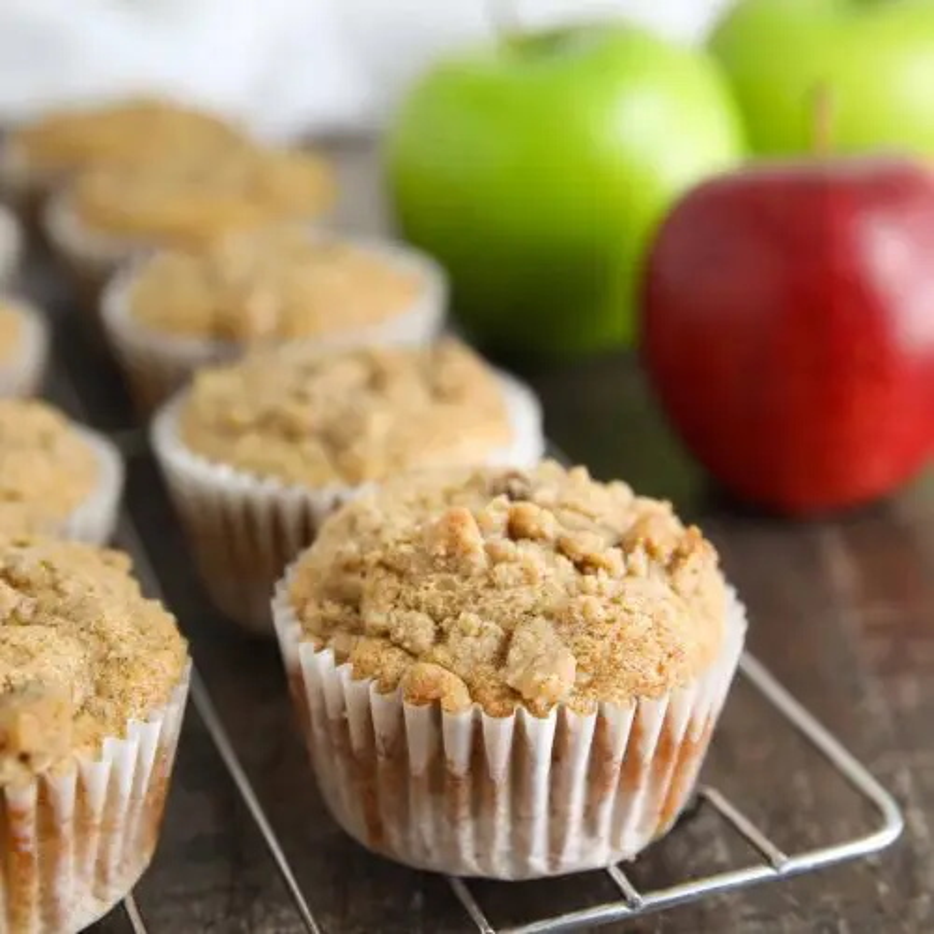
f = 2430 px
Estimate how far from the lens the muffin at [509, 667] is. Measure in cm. 34.9cm.
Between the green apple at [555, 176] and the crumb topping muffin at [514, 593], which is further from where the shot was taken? The green apple.
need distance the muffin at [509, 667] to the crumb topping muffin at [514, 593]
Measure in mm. 14mm.
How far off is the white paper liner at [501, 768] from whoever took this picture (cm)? 35.2cm.
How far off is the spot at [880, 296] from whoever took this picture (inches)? 19.0in.
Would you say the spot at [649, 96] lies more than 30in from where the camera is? Nope.
